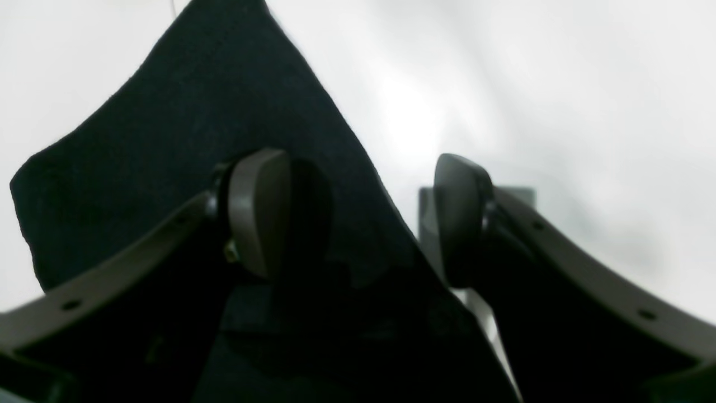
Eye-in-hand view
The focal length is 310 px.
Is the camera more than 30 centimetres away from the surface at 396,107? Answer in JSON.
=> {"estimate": false}
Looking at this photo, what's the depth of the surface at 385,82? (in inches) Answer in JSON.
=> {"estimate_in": 5.8}
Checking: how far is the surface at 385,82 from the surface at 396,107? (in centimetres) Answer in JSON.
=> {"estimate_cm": 1.3}
